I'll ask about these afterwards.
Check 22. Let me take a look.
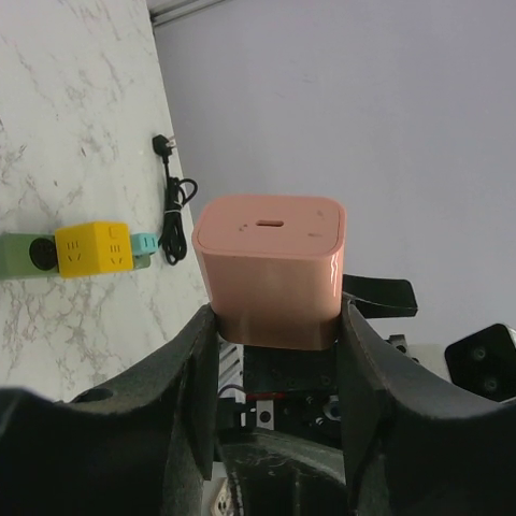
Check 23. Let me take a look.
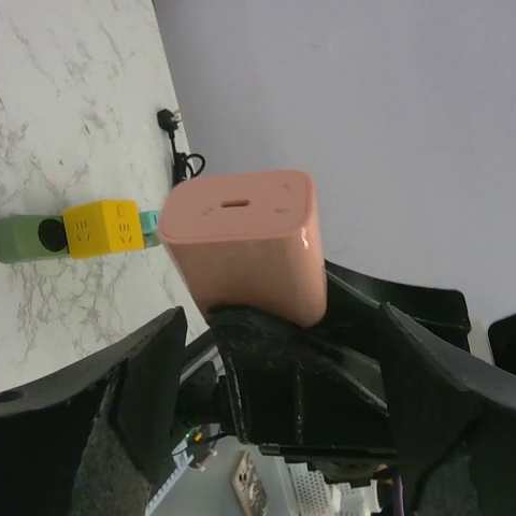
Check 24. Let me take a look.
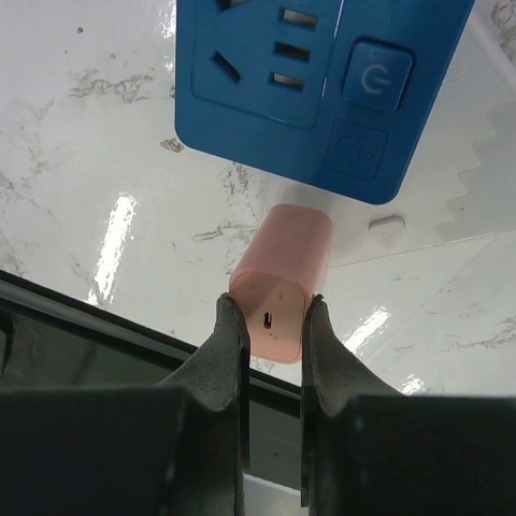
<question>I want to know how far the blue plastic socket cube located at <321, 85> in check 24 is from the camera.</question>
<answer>90 mm</answer>
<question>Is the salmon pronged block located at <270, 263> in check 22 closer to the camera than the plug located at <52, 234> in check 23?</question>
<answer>yes</answer>
